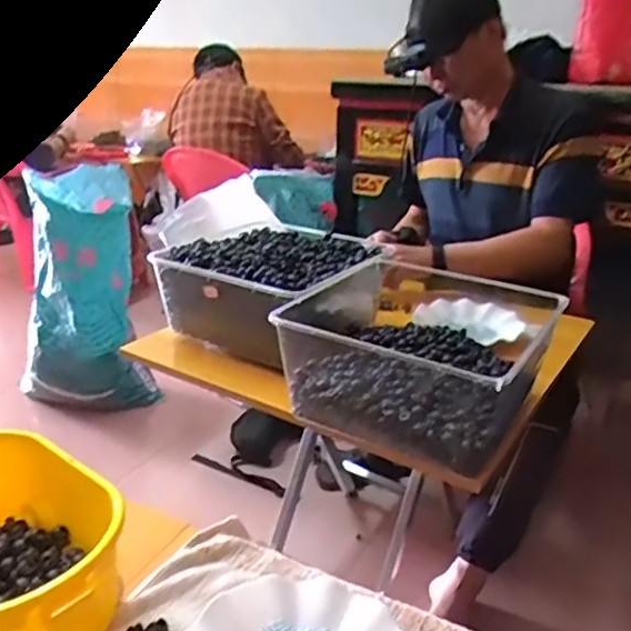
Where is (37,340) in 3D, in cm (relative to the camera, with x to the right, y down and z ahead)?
(-75.2, 6.7, 172.1)

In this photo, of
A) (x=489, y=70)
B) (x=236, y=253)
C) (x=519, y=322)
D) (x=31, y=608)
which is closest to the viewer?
(x=31, y=608)

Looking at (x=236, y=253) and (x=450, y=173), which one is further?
(x=450, y=173)

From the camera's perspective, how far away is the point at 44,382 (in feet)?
5.81

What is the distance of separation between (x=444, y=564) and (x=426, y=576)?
0.05 meters

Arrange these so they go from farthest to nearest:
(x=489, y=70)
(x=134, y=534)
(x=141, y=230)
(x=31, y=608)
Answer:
1. (x=141, y=230)
2. (x=489, y=70)
3. (x=134, y=534)
4. (x=31, y=608)

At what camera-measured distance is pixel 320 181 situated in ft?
6.13

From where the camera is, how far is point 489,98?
136.9cm

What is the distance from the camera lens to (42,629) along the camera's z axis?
0.42 metres

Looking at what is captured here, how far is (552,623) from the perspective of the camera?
4.359 ft

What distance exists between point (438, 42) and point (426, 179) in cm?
32.8

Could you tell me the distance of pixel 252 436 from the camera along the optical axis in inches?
62.62

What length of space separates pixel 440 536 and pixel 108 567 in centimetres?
96.9

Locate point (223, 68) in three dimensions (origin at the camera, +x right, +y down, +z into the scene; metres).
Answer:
(-0.302, -0.815, 2.103)

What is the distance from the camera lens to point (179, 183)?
2.14 meters

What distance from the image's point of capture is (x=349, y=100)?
5.914 ft

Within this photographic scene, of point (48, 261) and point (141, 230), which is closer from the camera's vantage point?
point (48, 261)

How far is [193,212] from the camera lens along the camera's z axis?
1.62 metres

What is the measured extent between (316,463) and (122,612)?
3.488 feet

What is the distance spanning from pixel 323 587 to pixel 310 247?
0.67 metres

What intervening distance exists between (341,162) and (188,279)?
1027mm

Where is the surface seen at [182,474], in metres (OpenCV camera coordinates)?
(-0.374, 0.449, 1.796)

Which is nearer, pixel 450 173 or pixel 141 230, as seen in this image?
pixel 450 173
